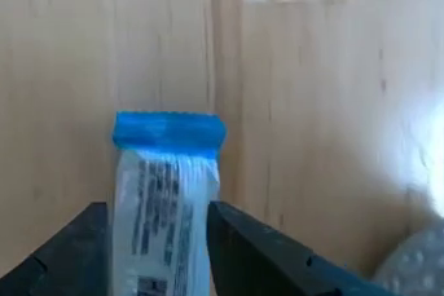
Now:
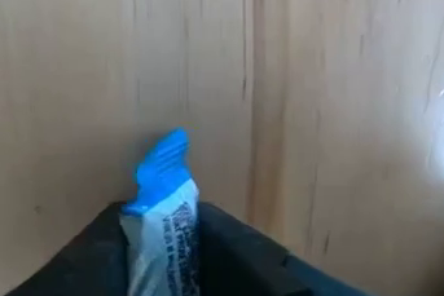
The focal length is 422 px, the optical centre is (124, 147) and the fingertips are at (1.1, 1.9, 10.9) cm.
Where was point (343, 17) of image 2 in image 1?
[284, 30]
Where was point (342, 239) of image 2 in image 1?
[295, 214]
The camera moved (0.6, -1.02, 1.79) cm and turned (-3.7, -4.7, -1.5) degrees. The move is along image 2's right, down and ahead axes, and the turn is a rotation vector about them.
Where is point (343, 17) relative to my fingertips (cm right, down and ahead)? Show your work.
Same point in image 1: (284, 30)
Lens distortion: small
Corrected for the turn = (284, 30) rotated by (3.7, 4.7, 1.5) degrees = (332, 0)
Parallax in y = 0 - 17 = -17 px
Pixels from centre = 0 - 147 = -147 px
Depth = (focal length * move down - pixels from centre * move ahead) / parallax = (422 * (-1.02) - (-147) * 1.79) / (-17) = (-430.44 - (-263.13)) / (-17) = -167.31 / (-17) = 9.8 cm
Right of the camera = (x - centre x) * depth / focal length = (343 - 124) * 9.8 / 422 = 5.1 cm
Down from the camera = (y - centre y) * depth / focal length = (17 - 147) * 9.8 / 422 = -3.0 cm
Offset = (right, down, depth) - fingertips = (5.1, -3.0, 9.8) - (1.1, 1.9, 10.9) = (4.0, -4.9, -1.1) cm
Would closing now pinch that exact spot? no
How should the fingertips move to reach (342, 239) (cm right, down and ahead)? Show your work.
Same point in image 1: (295, 214)
Lens distortion: small
Corrected for the turn = (295, 214) rotated by (3.7, 4.7, 1.5) degrees = (334, 193)
Parallax in y = 193 - 239 = -46 px
Pixels from centre = 193 - 147 = 46 px
Depth = (focal length * move down - pixels from centre * move ahead) / parallax = (422 * (-1.02) - 46 * 1.79) / (-46) = (-430.44 - 82.34) / (-46) = -512.78 / (-46) = 11.1 cm
Right of the camera = (x - centre x) * depth / focal length = (342 - 124) * 11.1 / 422 = 5.7 cm
Down from the camera = (y - centre y) * depth / focal length = (239 - 147) * 11.1 / 422 = 2.4 cm
Offset = (right, down, depth) - fingertips = (5.7, 2.4, 11.1) - (1.1, 1.9, 10.9) = (4.6, 0.5, 0.2) cm
Would closing now pinch that exact spot? maybe
